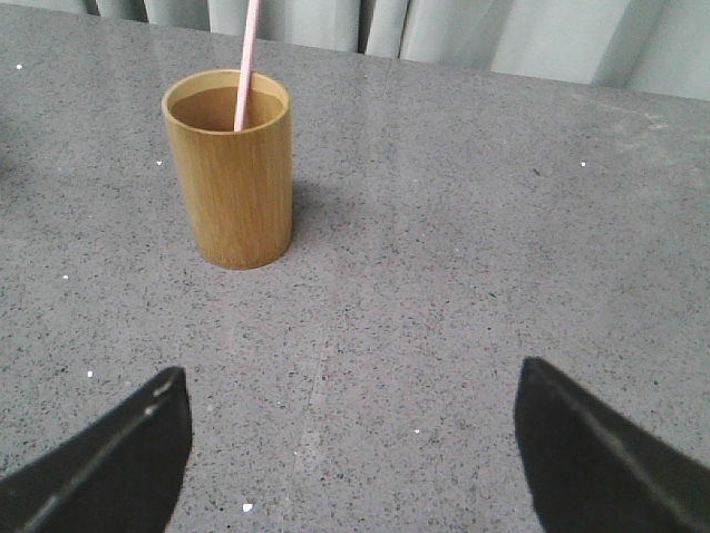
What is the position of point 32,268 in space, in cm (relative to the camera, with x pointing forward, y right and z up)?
(41.8, -24.4, -0.1)

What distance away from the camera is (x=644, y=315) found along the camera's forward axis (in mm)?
428

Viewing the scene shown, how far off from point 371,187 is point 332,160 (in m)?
0.054

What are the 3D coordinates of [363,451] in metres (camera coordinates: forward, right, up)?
(0.341, 0.005, -0.113)

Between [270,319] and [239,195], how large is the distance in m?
0.093

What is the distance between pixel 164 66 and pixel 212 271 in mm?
324

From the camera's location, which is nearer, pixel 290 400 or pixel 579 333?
pixel 290 400

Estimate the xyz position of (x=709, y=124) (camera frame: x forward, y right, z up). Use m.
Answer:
(0.620, 0.398, 0.160)

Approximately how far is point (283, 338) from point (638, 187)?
377 mm

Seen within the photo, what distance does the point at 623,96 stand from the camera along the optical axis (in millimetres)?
648

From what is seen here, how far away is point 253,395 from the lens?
361mm

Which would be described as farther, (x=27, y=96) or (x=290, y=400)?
(x=27, y=96)

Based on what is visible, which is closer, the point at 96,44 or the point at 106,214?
the point at 106,214

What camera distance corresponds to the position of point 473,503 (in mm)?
325

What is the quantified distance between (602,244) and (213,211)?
1.074 ft

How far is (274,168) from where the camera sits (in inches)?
14.60

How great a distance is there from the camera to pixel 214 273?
42.6cm

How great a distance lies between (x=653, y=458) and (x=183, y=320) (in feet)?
1.174

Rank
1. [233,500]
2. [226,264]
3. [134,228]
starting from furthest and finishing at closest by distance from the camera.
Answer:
[134,228]
[226,264]
[233,500]

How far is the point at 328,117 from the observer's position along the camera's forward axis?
58.1cm

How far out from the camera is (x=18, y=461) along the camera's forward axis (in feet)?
1.059

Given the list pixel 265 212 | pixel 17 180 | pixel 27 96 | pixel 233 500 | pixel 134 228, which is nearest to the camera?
pixel 233 500

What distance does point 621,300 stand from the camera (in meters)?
0.437
